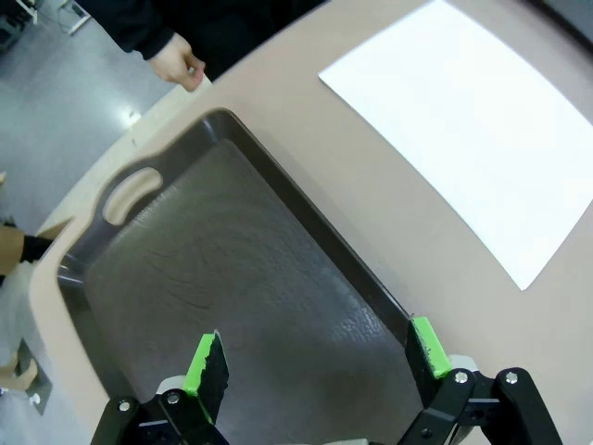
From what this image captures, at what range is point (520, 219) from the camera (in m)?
0.267

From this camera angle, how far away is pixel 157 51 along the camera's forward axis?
44.1 cm

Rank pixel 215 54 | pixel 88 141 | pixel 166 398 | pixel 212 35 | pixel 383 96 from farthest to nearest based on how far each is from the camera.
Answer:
1. pixel 88 141
2. pixel 215 54
3. pixel 212 35
4. pixel 383 96
5. pixel 166 398

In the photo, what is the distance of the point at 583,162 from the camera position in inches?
10.28

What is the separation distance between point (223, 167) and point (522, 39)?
0.398 meters

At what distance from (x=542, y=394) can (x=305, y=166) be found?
1.063 feet

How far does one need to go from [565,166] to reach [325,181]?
0.259 meters

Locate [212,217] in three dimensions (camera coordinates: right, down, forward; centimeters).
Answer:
(-8.2, -0.8, 32.2)

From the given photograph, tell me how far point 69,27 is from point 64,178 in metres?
1.585

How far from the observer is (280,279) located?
29.5 cm

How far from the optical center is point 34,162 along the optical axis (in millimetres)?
1647

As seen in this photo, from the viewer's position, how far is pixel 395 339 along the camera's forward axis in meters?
0.263

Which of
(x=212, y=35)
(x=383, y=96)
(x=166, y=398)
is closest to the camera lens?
(x=166, y=398)

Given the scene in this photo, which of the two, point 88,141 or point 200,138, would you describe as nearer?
point 200,138

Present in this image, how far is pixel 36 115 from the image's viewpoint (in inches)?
69.71

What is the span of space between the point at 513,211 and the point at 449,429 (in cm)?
26.8

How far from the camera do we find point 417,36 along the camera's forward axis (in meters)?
0.330

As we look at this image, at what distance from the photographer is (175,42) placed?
44.5 cm

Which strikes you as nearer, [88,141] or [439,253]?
[439,253]

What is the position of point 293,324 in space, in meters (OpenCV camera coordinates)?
(-0.002, 0.085, 0.284)

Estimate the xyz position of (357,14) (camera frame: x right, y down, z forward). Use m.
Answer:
(0.076, -0.261, 0.353)

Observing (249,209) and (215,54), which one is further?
(215,54)

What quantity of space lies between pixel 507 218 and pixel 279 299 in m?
0.225
